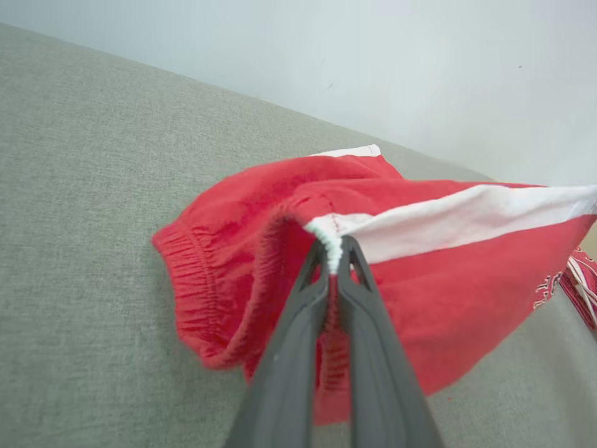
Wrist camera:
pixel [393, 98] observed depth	0.59 metres
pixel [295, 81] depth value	0.52 metres
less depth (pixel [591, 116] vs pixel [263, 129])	pixel [263, 129]
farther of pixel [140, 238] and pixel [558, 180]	pixel [558, 180]
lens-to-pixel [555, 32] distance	0.55 metres
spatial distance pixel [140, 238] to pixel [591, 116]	1.12 metres
